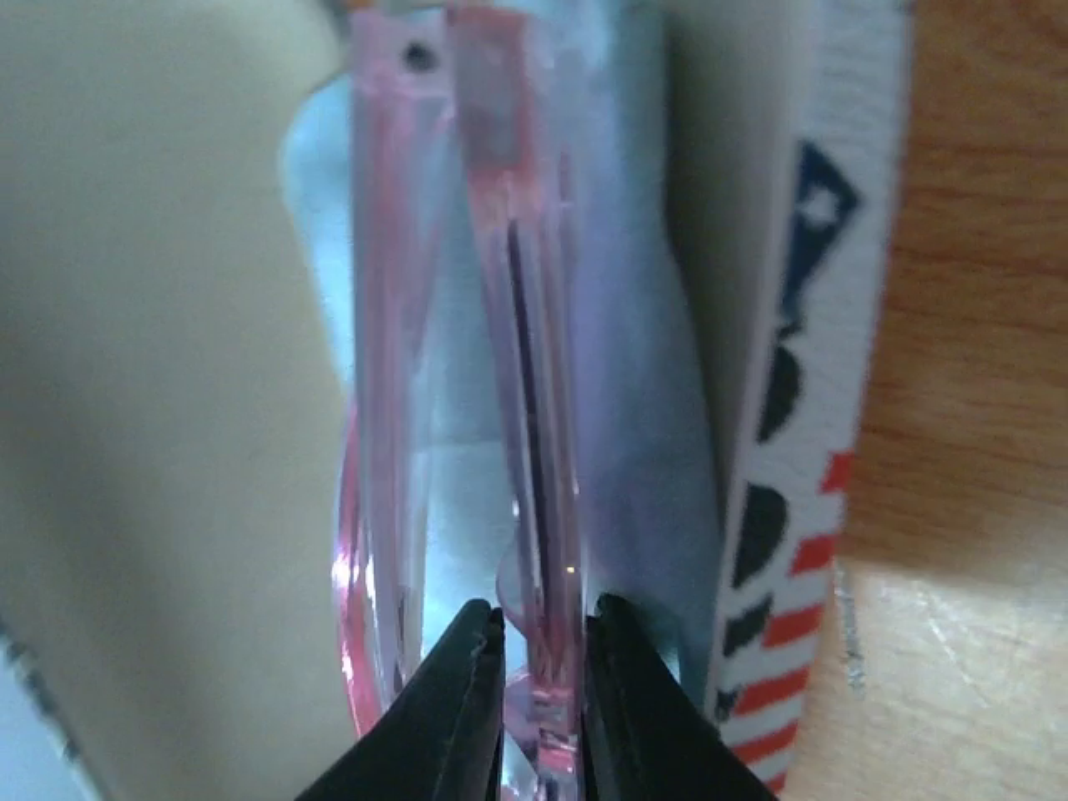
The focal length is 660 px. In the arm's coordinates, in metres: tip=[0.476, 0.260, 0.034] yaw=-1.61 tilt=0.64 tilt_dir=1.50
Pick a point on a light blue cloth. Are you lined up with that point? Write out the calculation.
Light blue cloth: at (651, 518)
Where the gripper would land if lowered vertically: (558, 604)
Error right in the image ≈ 0.010 m
Error up in the image ≈ 0.016 m
Image right, in the arm's axes = (cos(yaw), sin(yaw)) = (cos(-1.61), sin(-1.61)) = (-0.039, -0.999)
Image up, in the arm's axes = (-sin(yaw), cos(yaw)) = (0.999, -0.039)
Move = error right * image right + error up * image up = 0.010 * (-0.039, -0.999) + 0.016 * (0.999, -0.039) = (0.016, -0.011) m
New position = tip + move = (0.476, 0.260) + (0.016, -0.011) = (0.492, 0.249) m
Distance to move = sqrt(0.016^2 + (-0.011)^2) = 0.019 m
Lined up (within 0.02 m)? 0.019 < 0.02, so yes
